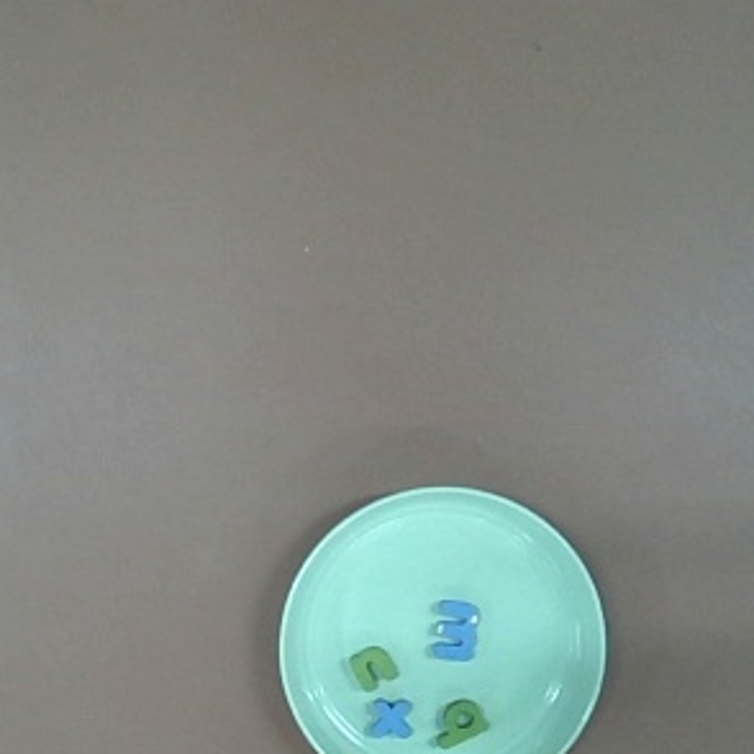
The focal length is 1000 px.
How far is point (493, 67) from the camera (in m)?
0.61
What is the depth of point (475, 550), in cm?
62.6
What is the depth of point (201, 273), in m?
0.62
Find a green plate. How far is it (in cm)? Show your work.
Location: (442, 634)
Endpoints: (280, 647), (603, 647)
Size in pixels = 603 - 280 = 323 px
Real size ≈ 19.9 cm
Distance from the camera = focal length · real size / size in pixels = 1000 · 19.9 / 323 = 61.6 cm
